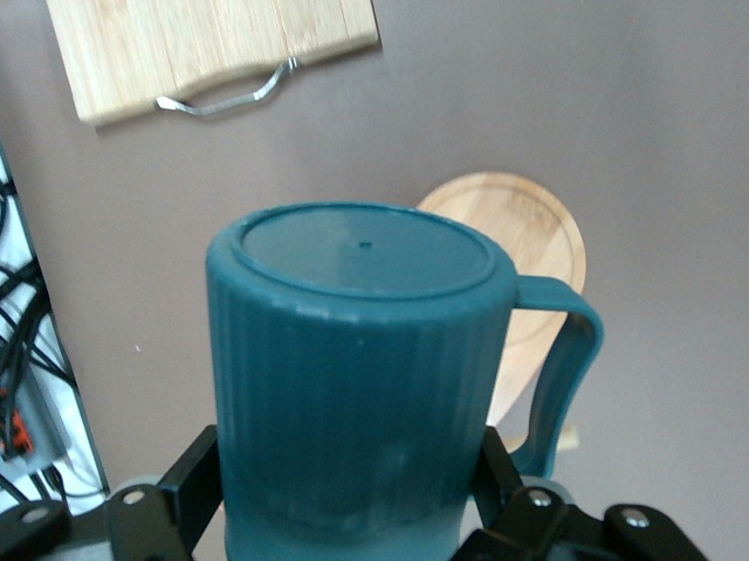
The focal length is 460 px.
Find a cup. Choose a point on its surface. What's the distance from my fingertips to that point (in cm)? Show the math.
Where the fingertips would meet: at (349, 456), depth ≈ 16.4 cm
Cup: at (359, 314), depth ≈ 8.7 cm
Ahead = object depth − fingertip depth = 8.7 − 16.4 = -7.7 cm
Right of the fingertips ≈ 0.7 cm
Down from the fingertips ≈ -5.7 cm
Distance = √(ahead² + right² + down²) = √((-7.7)² + 0.7² + (-5.7)²) = 9.6 cm
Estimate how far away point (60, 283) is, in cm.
38.3
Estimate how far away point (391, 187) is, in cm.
34.6
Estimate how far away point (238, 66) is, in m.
0.332
